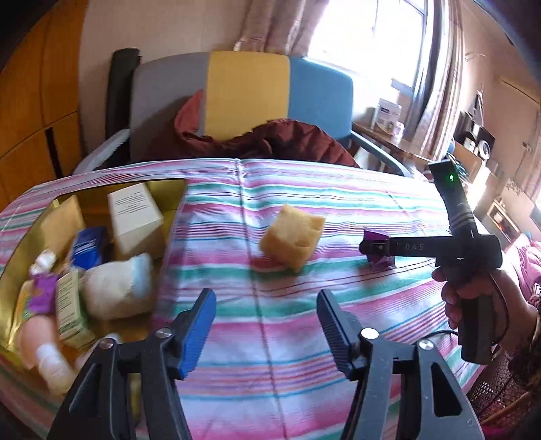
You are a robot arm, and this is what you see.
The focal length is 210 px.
Distance of the white carton @ (135,217) from the lens?
18.1 centimeters
Between the soft white roll @ (117,291) and pixel (354,344), what's the distance?
16.6 centimeters
Where along the depth axis is the chair @ (247,91), counting from the camera?
76.5 centimeters
Looking at this photo, what's the depth of the soft white roll @ (117,291)?
13.1 centimeters
Give me the range from the camera to the purple packet @ (380,261).
23.3 centimeters
Could you estimate how far the maroon jacket @ (287,142) is from the camera?
60.3 centimeters
Let me know the depth of the blue packet @ (86,249).
16.6 centimeters
